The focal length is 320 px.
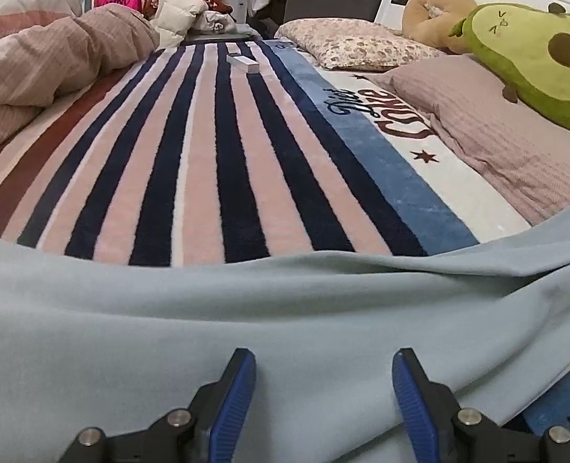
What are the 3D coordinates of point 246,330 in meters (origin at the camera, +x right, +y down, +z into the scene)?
(-0.018, 0.045, 0.142)

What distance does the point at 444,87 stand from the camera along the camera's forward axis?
48.0 cm

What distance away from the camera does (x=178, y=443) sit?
0.06 m

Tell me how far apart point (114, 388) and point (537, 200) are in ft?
1.37

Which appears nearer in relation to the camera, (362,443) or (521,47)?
(362,443)

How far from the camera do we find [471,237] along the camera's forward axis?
27.3 centimetres

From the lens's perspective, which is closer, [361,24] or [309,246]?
[309,246]

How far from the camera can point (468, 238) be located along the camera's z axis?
0.889 feet

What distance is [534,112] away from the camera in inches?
17.08

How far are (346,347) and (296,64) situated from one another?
0.78m

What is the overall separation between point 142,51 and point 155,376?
961 millimetres

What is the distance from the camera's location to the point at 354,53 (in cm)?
71.1

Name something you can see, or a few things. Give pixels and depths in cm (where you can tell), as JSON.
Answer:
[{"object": "striped blanket", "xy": [181, 155], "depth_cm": 35.6}, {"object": "small white box", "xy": [243, 62], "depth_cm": 69.1}, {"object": "rumpled pink duvet", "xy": [13, 72]}]

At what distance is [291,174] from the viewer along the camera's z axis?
1.088 ft

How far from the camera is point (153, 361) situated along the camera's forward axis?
0.12 metres

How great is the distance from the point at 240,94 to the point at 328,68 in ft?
0.98

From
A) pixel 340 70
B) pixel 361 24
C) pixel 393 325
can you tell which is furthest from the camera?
pixel 361 24

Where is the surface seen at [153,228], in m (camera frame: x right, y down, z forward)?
(-0.111, -0.005, 0.256)
